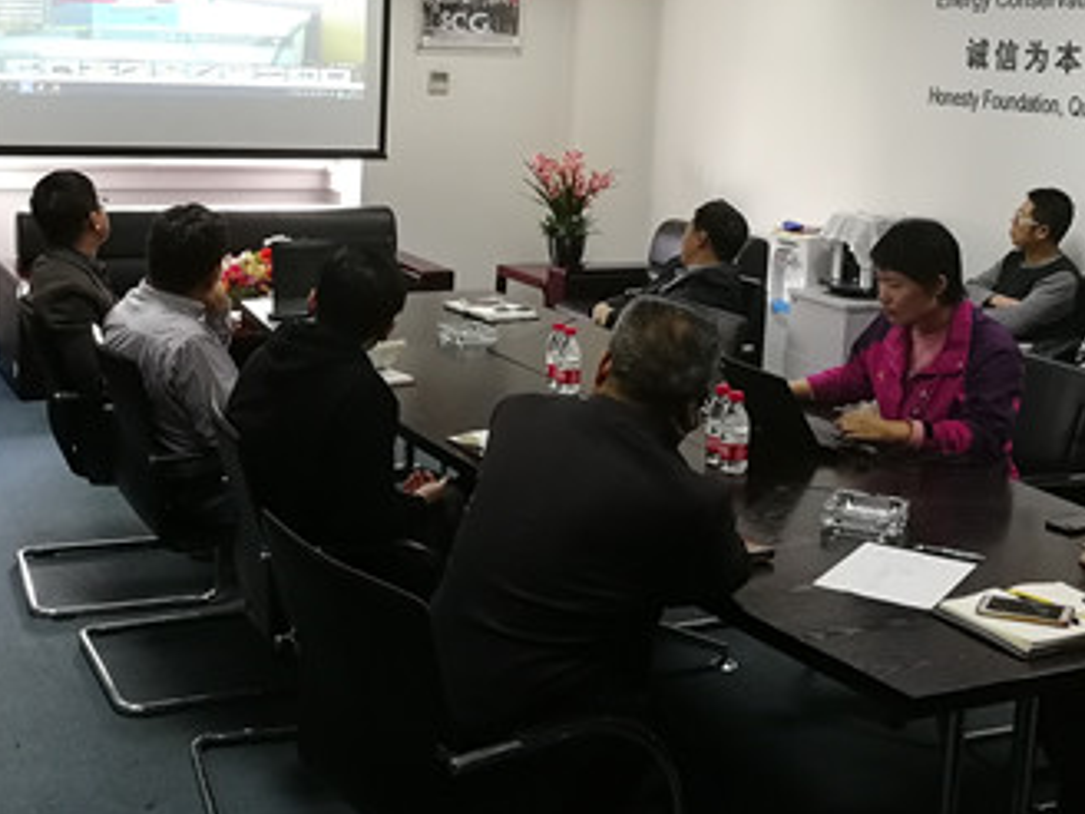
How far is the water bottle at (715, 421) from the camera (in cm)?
321.1
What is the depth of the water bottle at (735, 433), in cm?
338.8
